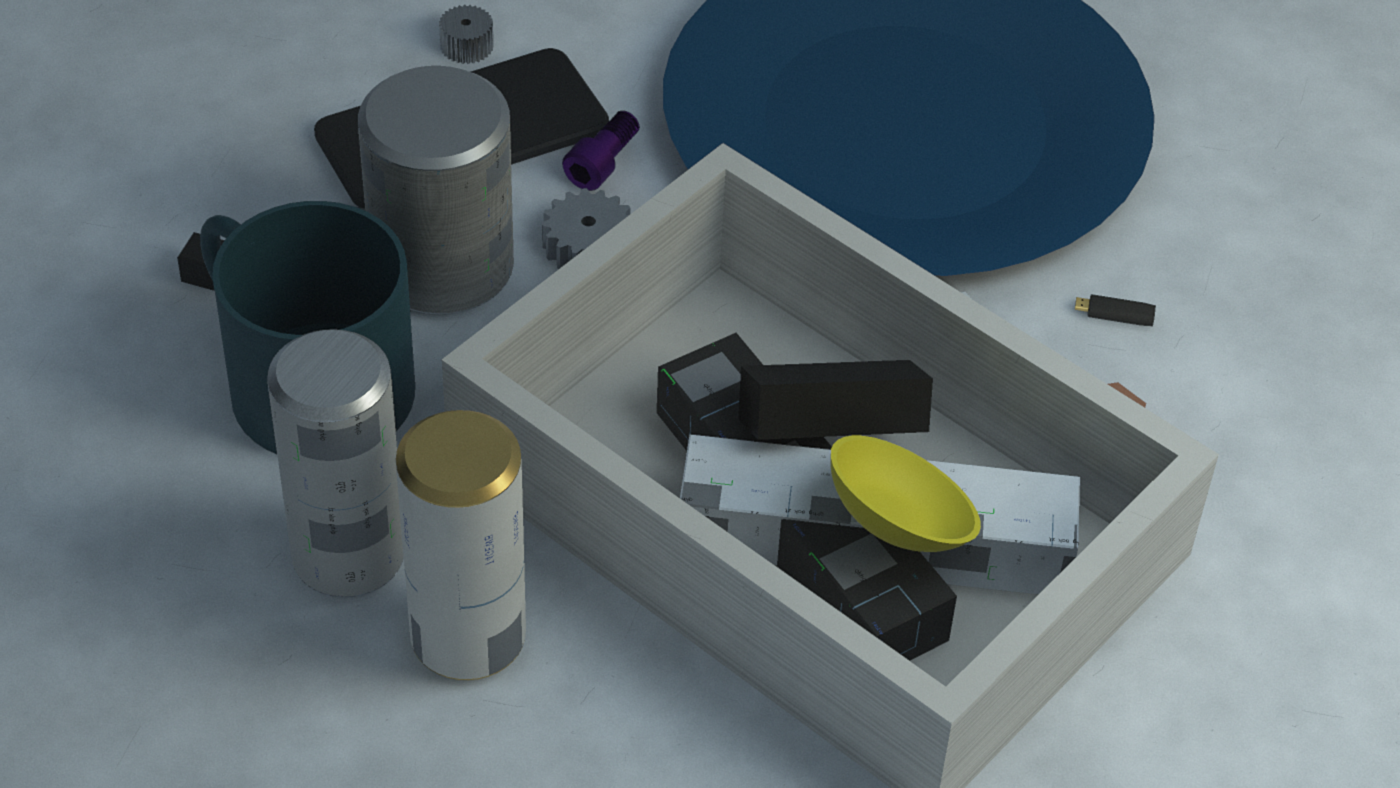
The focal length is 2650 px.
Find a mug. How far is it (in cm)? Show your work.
Position in the image: (305, 293)
Edge pixels: (222, 338), (409, 304)
Apparent span = sqrt((409 - 222)^2 + (338 - 304)^2) = 190 px
Actual span ≈ 8.9 cm
Distance from the camera = focal length * actual span / apparent span = 2650 * 8.9 / 190 = 124.1 cm
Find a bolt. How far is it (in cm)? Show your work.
Position in the image: (599, 152)
Edge pixels: (571, 181), (635, 117)
Apparent span = sqrt((635 - 571)^2 + (181 - 117)^2) = 91 px
Actual span ≈ 5.0 cm
Distance from the camera = focal length * actual span / apparent span = 2650 * 5.0 / 91 = 145.6 cm
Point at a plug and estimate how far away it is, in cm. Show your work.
Position in the image: (1117, 310)
Edge pixels: (1075, 303), (1154, 315)
Apparent span = sqrt((1154 - 1075)^2 + (315 - 303)^2) = 80 px
Actual span ≈ 4.1 cm
Distance from the camera = focal length * actual span / apparent span = 2650 * 4.1 / 80 = 135.8 cm
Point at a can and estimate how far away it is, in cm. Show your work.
Position in the image: (463, 543)
Edge pixels: (403, 546), (523, 543)
Apparent span = sqrt((523 - 403)^2 + (546 - 543)^2) = 120 px
Actual span ≈ 5.2 cm
Distance from the camera = focal length * actual span / apparent span = 2650 * 5.2 / 120 = 114.8 cm
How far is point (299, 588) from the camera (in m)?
1.238
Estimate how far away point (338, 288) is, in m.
1.323
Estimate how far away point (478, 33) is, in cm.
147.1
